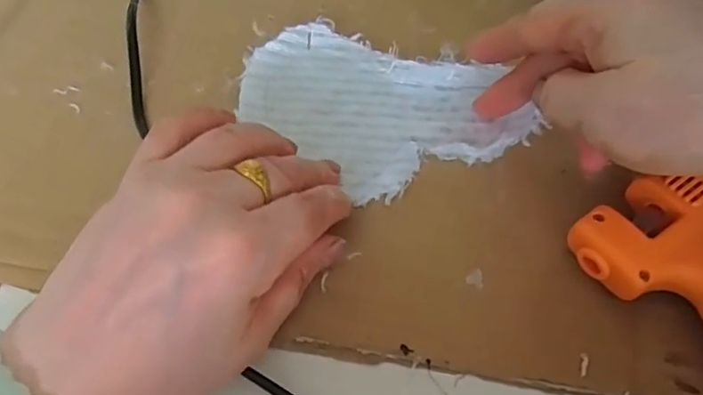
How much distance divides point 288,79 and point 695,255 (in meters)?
0.20

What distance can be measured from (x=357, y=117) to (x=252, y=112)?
0.05m

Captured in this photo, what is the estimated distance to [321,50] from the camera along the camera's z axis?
30.5cm

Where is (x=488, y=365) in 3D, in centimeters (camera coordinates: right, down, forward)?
(5.4, 6.6, 23.2)

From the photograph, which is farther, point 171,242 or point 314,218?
point 314,218

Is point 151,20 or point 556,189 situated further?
point 151,20

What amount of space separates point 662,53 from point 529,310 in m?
0.11

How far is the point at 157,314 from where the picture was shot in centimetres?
18.4

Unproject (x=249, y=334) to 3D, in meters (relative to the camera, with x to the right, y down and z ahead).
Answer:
(-0.036, 0.048, 0.206)

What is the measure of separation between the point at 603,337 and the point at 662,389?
0.088ft

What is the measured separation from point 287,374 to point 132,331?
0.242 ft

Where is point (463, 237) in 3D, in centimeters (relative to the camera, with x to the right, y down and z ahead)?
(4.9, 1.8, 25.6)

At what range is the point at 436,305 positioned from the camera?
242 millimetres

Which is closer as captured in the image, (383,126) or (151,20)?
(383,126)

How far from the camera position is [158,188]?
0.653 ft

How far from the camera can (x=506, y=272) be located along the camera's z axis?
247mm

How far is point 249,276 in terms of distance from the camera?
191 millimetres

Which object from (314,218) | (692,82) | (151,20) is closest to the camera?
(692,82)

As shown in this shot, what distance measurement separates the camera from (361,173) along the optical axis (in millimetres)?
274

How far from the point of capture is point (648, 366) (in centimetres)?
22.7

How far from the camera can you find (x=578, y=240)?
0.24 m

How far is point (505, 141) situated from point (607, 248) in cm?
7.0

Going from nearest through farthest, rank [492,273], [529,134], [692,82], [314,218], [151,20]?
[692,82] → [314,218] → [492,273] → [529,134] → [151,20]
